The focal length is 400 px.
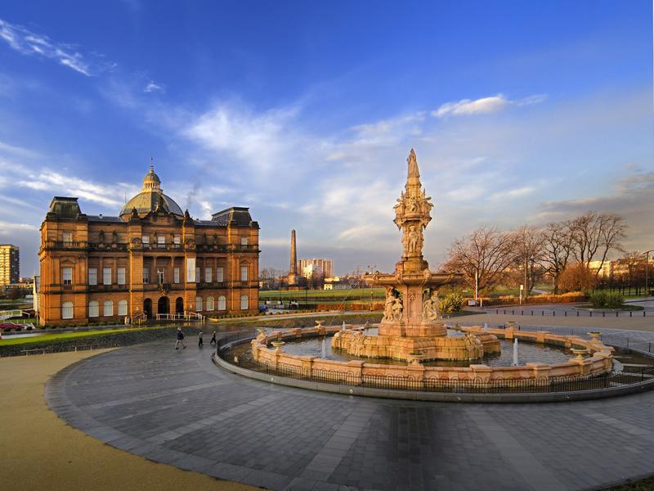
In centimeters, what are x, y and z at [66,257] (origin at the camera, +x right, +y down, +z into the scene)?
(-3160, 144, 4884)

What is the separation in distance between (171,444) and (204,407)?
345cm

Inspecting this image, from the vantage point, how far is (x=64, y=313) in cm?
4838

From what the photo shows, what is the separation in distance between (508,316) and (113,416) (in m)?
45.3

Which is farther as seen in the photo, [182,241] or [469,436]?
[182,241]

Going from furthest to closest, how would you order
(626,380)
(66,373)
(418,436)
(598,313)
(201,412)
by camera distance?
(598,313) → (66,373) → (626,380) → (201,412) → (418,436)

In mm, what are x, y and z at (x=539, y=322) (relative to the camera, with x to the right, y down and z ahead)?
(22319, 8042, 42344)

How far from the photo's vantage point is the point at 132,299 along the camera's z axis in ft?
171

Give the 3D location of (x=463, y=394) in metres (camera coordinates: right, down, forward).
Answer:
(5.14, 5.57, 15.11)

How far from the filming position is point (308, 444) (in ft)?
37.3

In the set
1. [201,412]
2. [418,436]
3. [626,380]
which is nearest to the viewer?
[418,436]

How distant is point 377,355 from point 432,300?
464 cm

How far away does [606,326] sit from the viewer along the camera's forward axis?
122ft

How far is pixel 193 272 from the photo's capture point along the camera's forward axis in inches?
2157

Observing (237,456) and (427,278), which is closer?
(237,456)

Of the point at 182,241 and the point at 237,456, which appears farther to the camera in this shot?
the point at 182,241

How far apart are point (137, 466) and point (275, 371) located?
9.60 metres

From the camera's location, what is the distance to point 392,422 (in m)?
12.9

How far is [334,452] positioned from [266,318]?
38.4m

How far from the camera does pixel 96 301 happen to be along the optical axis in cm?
5050

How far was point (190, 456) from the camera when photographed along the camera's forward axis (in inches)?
423

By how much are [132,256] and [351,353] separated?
39.1 metres

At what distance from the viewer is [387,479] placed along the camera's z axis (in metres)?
9.30
